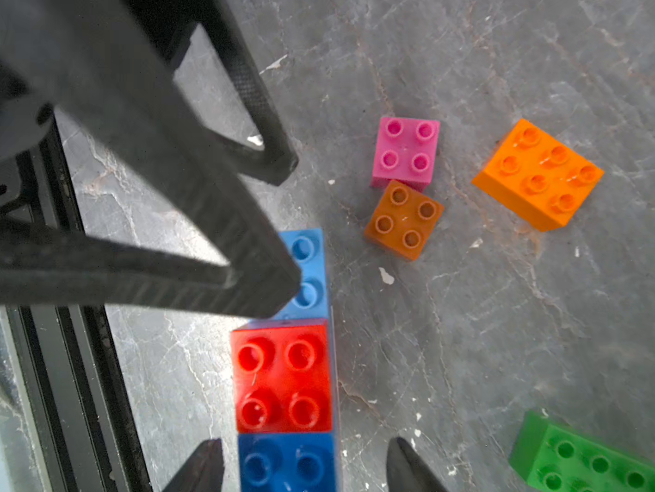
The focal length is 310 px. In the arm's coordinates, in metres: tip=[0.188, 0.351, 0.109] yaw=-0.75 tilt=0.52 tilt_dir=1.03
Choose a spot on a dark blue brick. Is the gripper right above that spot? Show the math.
Dark blue brick: at (289, 480)
Spot straight below the gripper: (304, 454)
Offset right in the image ~ -0.004 m
Offset up in the image ~ -0.006 m
Image right, in the arm's axes = (cos(yaw), sin(yaw)) = (cos(-0.75), sin(-0.75)) = (0.732, -0.682)
Image up, in the arm's axes = (-sin(yaw), cos(yaw)) = (0.682, 0.732)
Move = offset right * image right + offset up * image up = -0.004 * (0.732, -0.682) + (-0.006) * (0.682, 0.732) = (-0.007, -0.002) m
New position = tip + move = (0.188, 0.351) + (-0.007, -0.002) = (0.181, 0.349) m
Distance to move = sqrt((-0.007)**2 + (-0.002)**2) = 0.007 m
Lined up (within 0.02 m)? 0.007 < 0.02, so yes
